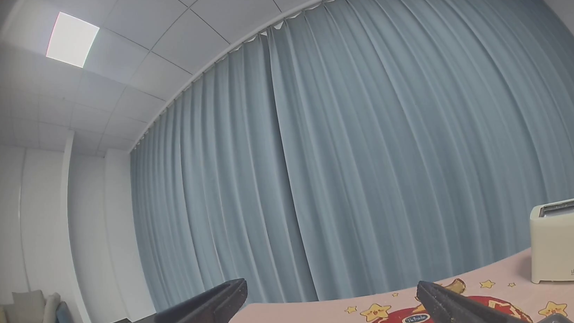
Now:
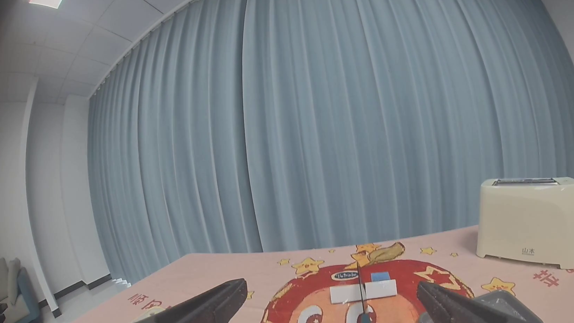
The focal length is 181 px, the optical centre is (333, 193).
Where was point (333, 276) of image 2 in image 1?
[404, 320]
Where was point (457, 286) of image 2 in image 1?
[518, 316]
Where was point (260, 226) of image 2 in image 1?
[313, 269]
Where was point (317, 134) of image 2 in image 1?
[359, 176]
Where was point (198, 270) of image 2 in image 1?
[266, 322]
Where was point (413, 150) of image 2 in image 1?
[453, 178]
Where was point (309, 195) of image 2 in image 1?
[358, 235]
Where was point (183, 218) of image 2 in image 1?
[234, 264]
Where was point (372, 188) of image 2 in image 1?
[419, 222]
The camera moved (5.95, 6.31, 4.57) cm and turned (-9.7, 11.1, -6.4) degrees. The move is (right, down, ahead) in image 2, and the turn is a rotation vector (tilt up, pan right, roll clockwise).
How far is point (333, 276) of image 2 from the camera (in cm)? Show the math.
Same point in image 1: (404, 320)
Lens distortion: too large to triangulate
Estimated depth: about 38.1 cm
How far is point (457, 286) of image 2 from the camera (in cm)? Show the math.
Same point in image 1: (518, 316)
Lens distortion: too large to triangulate
Estimated depth: about 26.1 cm
